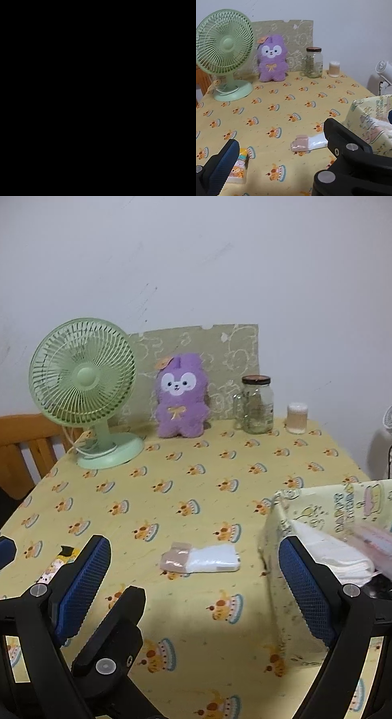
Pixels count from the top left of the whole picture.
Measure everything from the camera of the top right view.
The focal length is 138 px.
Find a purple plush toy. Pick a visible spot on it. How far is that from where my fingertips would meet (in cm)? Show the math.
Where the fingertips would meet: pixel (291, 138), depth: about 13.1 cm
Purple plush toy: pixel (271, 59), depth: about 58.1 cm
Forward = object depth - fingertip depth = 58.1 - 13.1 = 45.0 cm
Right of the fingertips: about -8.9 cm
Down from the fingertips: about -22.6 cm
Distance = sqrt(forward^2 + right^2 + down^2) = sqrt(45.0^2 + (-8.9)^2 + (-22.6)^2) = 51.1 cm
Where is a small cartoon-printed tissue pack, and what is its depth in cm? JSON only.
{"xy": [240, 167], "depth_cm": 22.0}
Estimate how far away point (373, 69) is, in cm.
83.6
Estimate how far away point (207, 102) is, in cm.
47.8
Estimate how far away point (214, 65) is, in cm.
36.8
